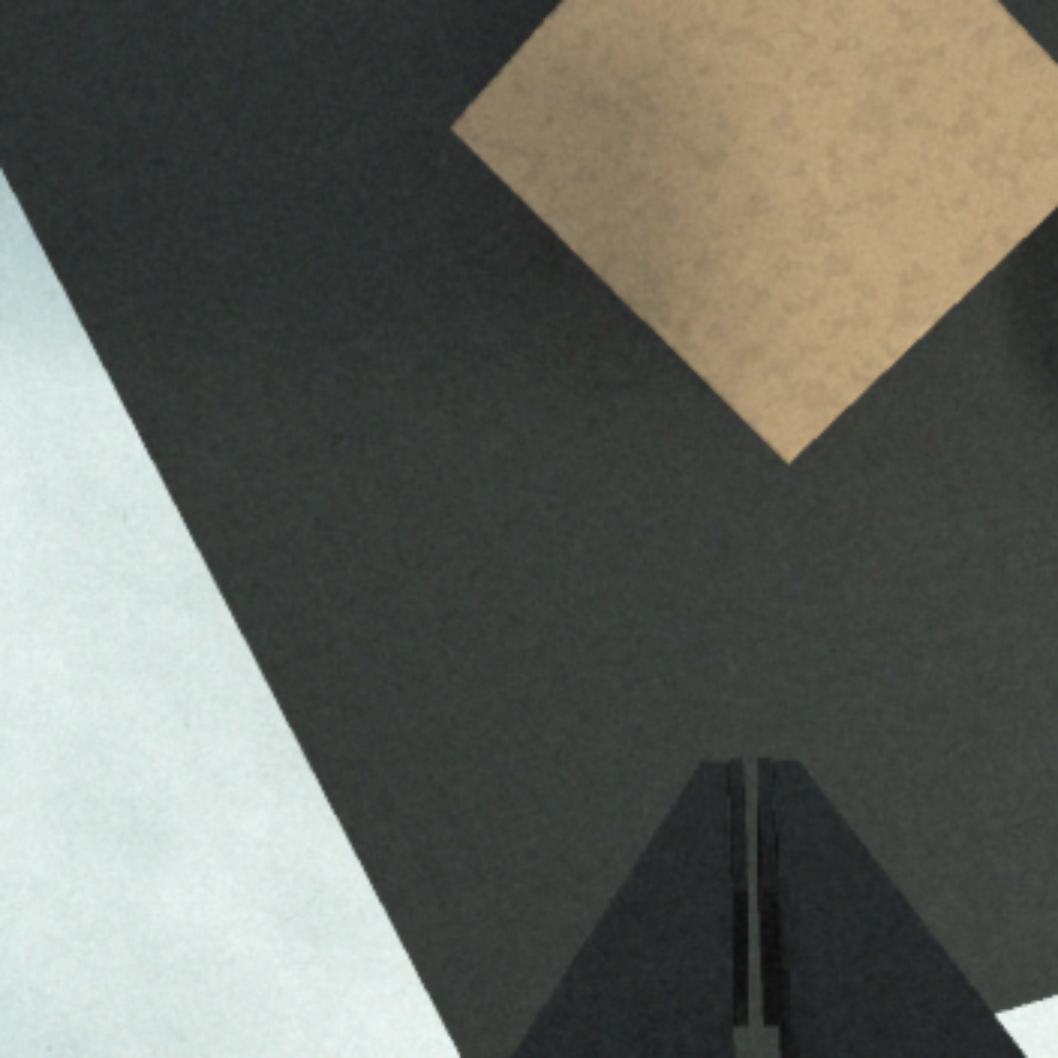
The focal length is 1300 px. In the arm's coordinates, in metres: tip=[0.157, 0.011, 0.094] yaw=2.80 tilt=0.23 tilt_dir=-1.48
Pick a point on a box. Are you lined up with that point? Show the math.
Box: at (785, 142)
Going straight down, the gripper lands at: (809, 421)
Error right in the picture ≈ -0.004 m
Error up in the picture ≈ 0.061 m
Picture right, in the arm's axes = (cos(yaw), sin(yaw)) = (cos(2.80), sin(2.80)) = (-0.942, 0.335)
Picture up, in the arm's axes = (-sin(yaw), cos(yaw)) = (-0.335, -0.942)
Move = error right · picture right + error up · picture up = -0.004 · (-0.942, 0.335) + 0.061 · (-0.335, -0.942) = (-0.017, -0.059) m
Target = tip + move = (0.157, 0.011) + (-0.017, -0.059) = (0.140, -0.048) m
Distance to move = √((-0.017)² + (-0.059)²) = 0.061 m
Lined up (within 0.02 m)? 0.061 ≥ 0.02, so no
